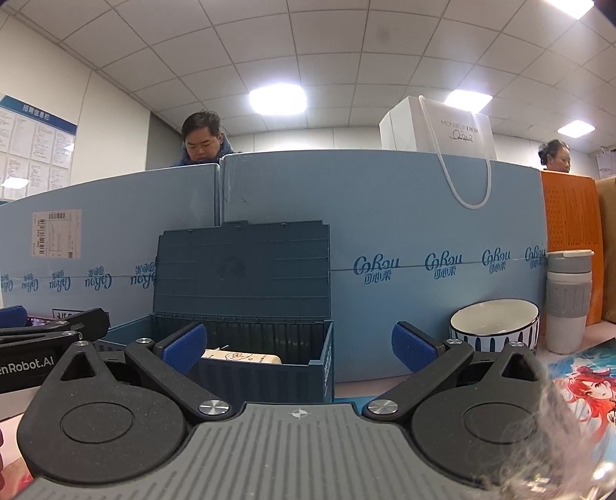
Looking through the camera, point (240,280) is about 28.7 cm away.
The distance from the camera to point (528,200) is 30.7 cm.
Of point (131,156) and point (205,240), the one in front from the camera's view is point (205,240).
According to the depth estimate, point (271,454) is 4.3 cm from the camera.
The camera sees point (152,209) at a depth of 32.8 cm.
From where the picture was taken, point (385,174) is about 30.6 cm away.
